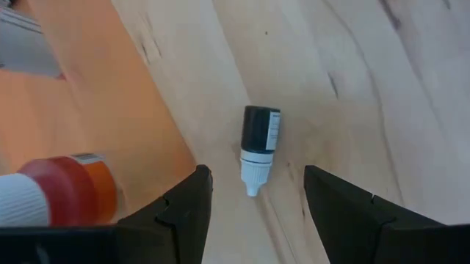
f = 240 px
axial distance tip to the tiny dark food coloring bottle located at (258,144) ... 18 millimeters
